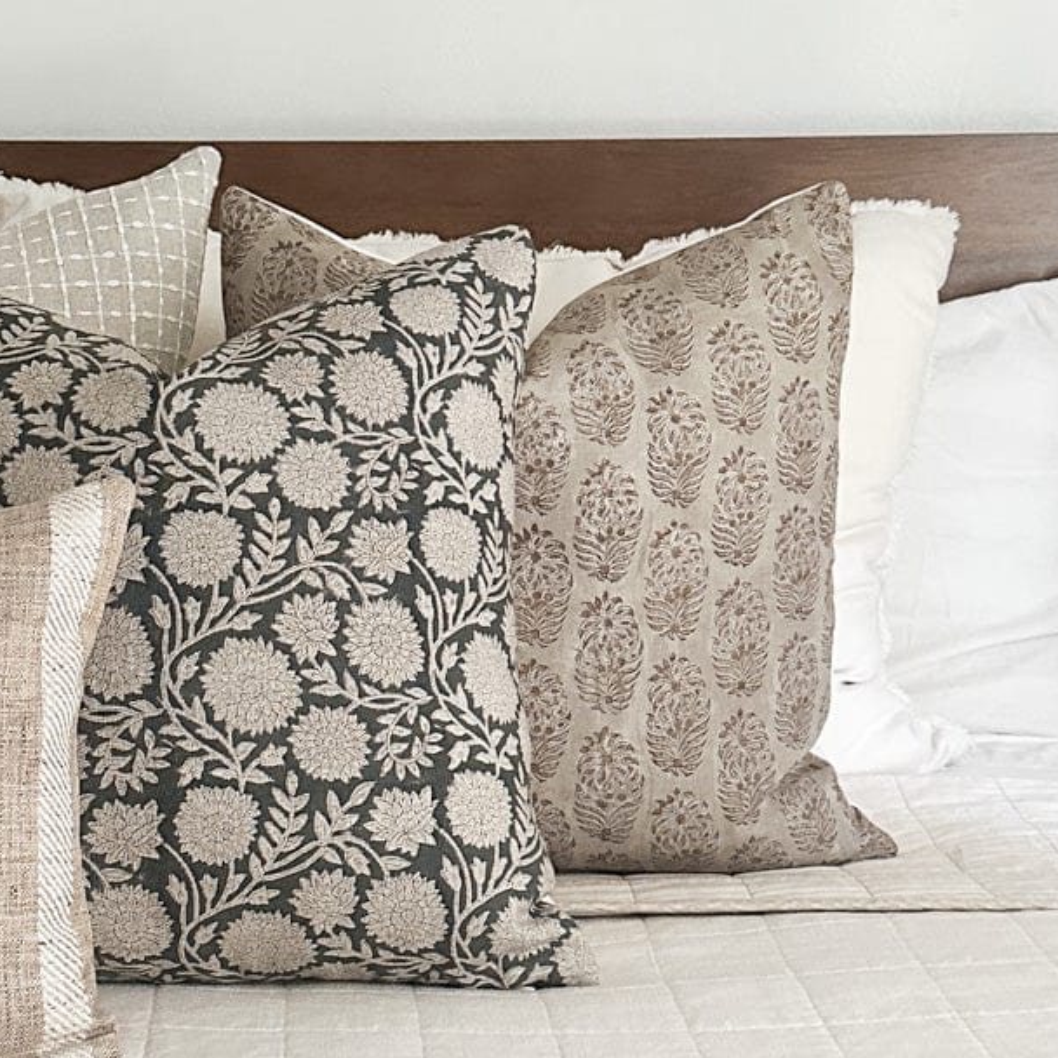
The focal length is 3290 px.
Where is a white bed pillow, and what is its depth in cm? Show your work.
Position in the image: (872, 475)
Edges: (872, 770), (883, 204)
Span in the image = sqrt((883 - 872)^2 + (770 - 204)^2) = 566 px
True span: about 45.3 cm
Distance from the camera = focal length * true span / span in the image = 3290 * 45.3 / 566 = 263.3 cm
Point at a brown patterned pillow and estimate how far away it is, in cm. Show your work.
Position in the image: (670, 538)
Edges: (616, 277), (740, 870)
Span in the image = sqrt((740 - 616)^2 + (870 - 277)^2) = 606 px
True span: about 43.6 cm
Distance from the camera = focal length * true span / span in the image = 3290 * 43.6 / 606 = 236.7 cm
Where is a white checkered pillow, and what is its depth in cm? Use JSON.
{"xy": [16, 261], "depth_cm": 241.9}
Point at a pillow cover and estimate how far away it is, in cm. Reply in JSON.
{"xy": [260, 604], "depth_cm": 215.1}
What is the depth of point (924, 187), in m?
2.82
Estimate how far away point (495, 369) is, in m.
2.23
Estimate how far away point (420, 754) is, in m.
2.15
